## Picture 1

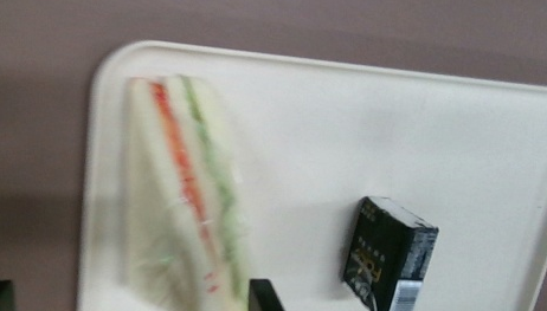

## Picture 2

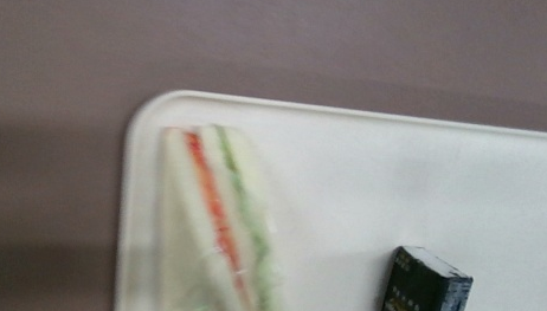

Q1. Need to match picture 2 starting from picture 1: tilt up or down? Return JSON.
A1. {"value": "up"}

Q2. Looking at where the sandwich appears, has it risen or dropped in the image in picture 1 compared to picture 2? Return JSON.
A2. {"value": "risen"}

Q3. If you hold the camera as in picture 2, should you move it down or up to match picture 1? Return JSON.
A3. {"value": "down"}

